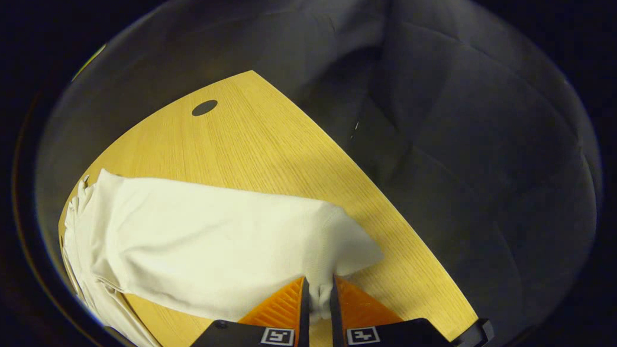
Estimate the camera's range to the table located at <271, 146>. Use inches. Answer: 9.1 in
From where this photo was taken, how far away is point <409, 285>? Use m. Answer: 0.121 m
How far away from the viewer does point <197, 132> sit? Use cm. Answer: 26.6 cm
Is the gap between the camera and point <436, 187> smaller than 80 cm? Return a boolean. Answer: true
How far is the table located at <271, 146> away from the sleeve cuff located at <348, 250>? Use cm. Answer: 16.1 cm
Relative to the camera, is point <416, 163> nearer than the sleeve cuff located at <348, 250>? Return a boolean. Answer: false
